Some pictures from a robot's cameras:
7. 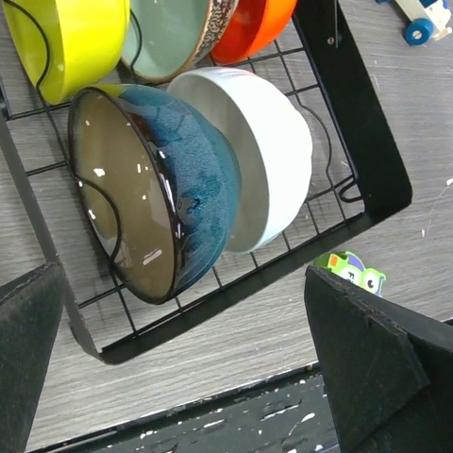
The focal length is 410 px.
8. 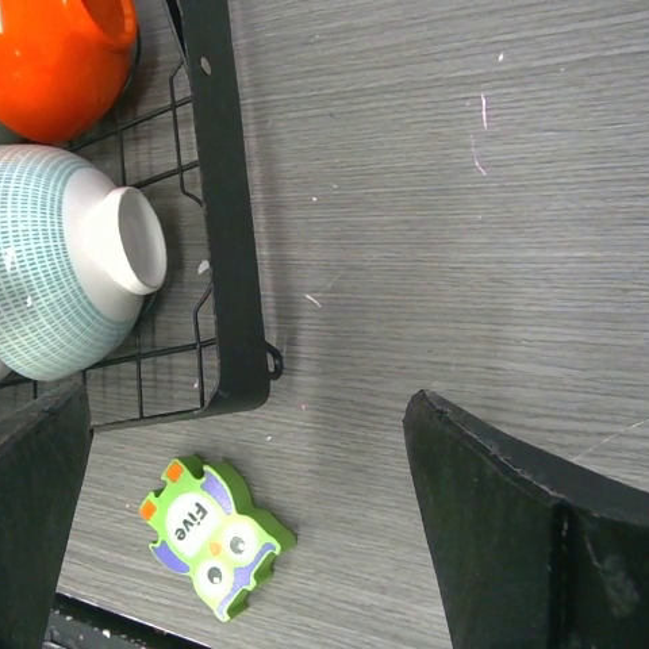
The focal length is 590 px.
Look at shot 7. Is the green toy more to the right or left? Right
